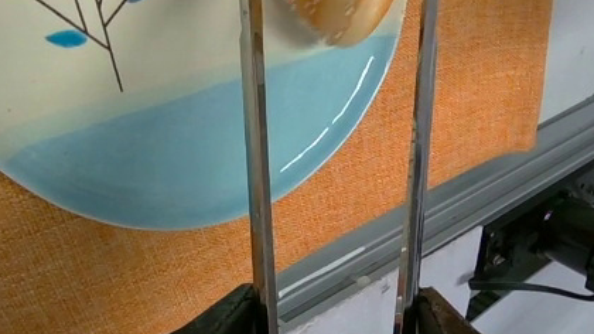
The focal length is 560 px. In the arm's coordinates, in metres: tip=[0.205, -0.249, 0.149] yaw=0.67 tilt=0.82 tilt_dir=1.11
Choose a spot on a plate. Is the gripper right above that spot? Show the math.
Plate: pixel (77, 14)
Where the gripper would land: (136, 160)
Gap right in the picture: about -0.009 m
Gap up in the picture: about 0.057 m
Picture right, in the arm's axes = (cos(yaw), sin(yaw)) = (cos(0.67), sin(0.67)) = (0.784, 0.621)
Picture up, in the arm's axes = (-sin(yaw), cos(yaw)) = (-0.621, 0.784)
Move = gap right * picture right + gap up * picture up = -0.009 * (0.784, 0.621) + 0.057 * (-0.621, 0.784) = (-0.042, 0.039) m
Target = tip + move = (0.205, -0.249) + (-0.042, 0.039) = (0.163, -0.210) m
Distance to move = sqrt((-0.042)^2 + 0.039^2) = 0.057 m
Lined up (within 0.02 m)? 0.057 >= 0.02, so no
